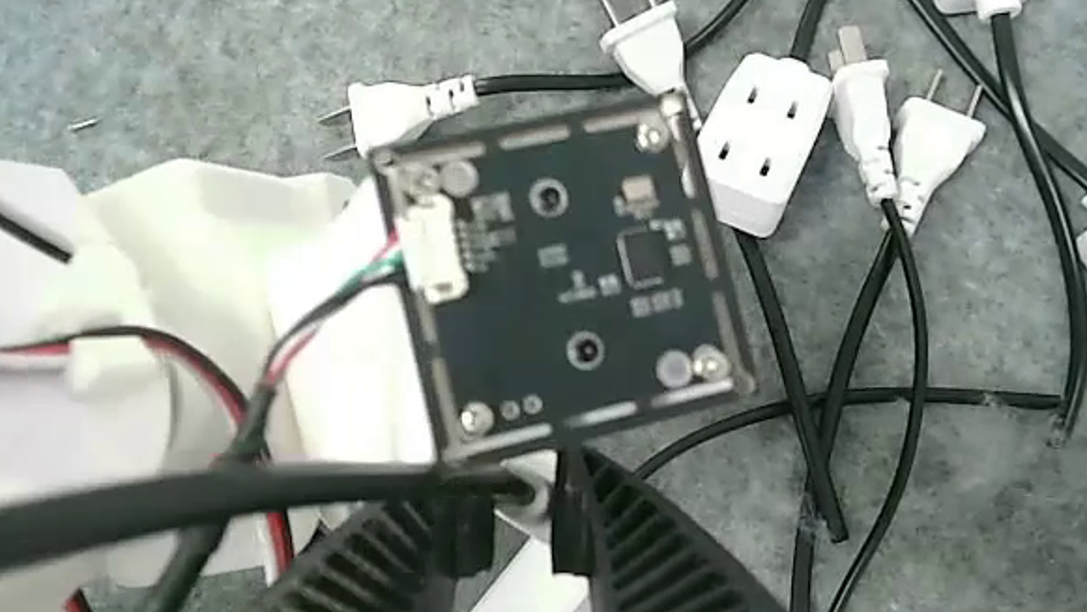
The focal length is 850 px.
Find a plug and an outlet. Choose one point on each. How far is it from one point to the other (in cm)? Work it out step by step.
Plug: at (938, 137), depth ~ 24.7 cm
Outlet: at (760, 131), depth ~ 24.0 cm
Offset across the image ~ 5.3 cm
Depth offset = 24.7 - 24.0 = 0.7 cm
Straight-line distance = sqrt(offset across the image**2 + depth offset**2) = sqrt(5.3**2 + 0.7**2) = 5.3 cm
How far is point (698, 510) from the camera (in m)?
0.244
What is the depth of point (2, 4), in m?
0.292
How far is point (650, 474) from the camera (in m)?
0.247
